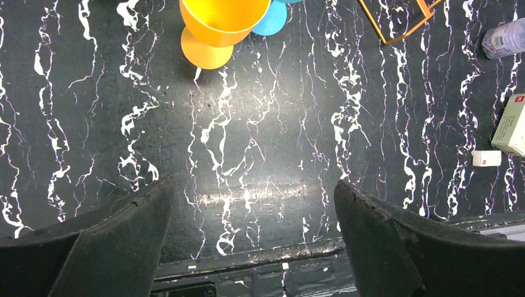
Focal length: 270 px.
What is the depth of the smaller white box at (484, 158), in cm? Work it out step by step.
Actual size ≈ 5.7 cm
Opposite edges: (473, 158), (501, 158)
Size in the image = 501 − 473 = 28 px
Distance from the camera = focal length × actual size ÷ size in the image = 270 × 5.7 ÷ 28 = 55.0 cm
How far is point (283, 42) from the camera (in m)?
0.42
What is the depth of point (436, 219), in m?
0.52
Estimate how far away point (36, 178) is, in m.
0.34
